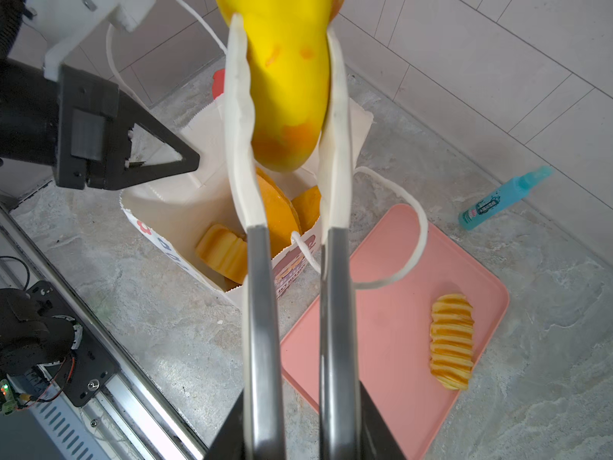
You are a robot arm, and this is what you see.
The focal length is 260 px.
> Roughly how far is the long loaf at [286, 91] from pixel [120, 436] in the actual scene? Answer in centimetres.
About 50.5 centimetres
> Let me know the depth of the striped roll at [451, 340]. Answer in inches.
About 16.0 inches
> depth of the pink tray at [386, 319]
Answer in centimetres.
About 44.7 centimetres
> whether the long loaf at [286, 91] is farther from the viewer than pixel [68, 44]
No
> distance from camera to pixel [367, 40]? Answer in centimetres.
About 60.8 centimetres
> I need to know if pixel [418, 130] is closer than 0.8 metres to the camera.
Yes
